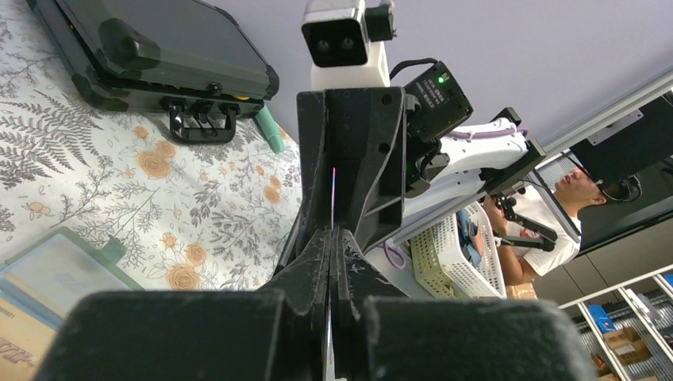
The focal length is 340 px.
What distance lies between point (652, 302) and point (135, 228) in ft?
15.832

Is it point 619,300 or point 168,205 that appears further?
point 619,300

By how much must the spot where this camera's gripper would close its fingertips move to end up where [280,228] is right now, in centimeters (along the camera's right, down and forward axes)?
(-10.0, 4.2, 45.8)

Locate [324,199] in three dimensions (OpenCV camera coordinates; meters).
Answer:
(-0.009, 0.003, 0.220)

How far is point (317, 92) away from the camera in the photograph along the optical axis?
0.779 ft

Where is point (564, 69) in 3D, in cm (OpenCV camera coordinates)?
(44.4, -24.5, 66.2)

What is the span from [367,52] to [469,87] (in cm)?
54.7

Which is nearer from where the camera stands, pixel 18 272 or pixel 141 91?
pixel 18 272

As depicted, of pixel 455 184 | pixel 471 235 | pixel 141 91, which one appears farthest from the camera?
pixel 471 235

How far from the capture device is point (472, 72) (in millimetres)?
691

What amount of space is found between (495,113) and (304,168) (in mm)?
635

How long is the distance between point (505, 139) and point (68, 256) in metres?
0.531

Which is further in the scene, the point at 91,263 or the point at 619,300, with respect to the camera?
the point at 619,300

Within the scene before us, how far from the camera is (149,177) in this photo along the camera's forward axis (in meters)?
0.454

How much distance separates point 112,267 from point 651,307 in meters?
4.778

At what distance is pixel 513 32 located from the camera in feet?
2.119

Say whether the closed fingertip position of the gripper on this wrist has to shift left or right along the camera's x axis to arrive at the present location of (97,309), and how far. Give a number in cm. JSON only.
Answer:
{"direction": "left", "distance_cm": 2.1}

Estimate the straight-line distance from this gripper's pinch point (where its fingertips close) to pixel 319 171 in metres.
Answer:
0.081

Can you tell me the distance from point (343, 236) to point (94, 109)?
46.8 centimetres

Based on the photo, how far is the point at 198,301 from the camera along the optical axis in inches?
1.29

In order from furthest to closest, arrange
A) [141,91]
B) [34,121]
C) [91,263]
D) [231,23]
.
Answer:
1. [231,23]
2. [141,91]
3. [34,121]
4. [91,263]

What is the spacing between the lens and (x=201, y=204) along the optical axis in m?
0.497

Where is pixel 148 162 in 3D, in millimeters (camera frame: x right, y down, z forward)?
(-260, -44, 466)

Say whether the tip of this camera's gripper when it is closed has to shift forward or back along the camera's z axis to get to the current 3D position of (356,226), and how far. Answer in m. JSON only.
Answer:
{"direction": "forward", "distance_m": 0.046}

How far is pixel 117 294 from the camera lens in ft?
0.110

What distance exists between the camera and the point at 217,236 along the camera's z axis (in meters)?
0.489

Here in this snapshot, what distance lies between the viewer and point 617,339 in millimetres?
3439
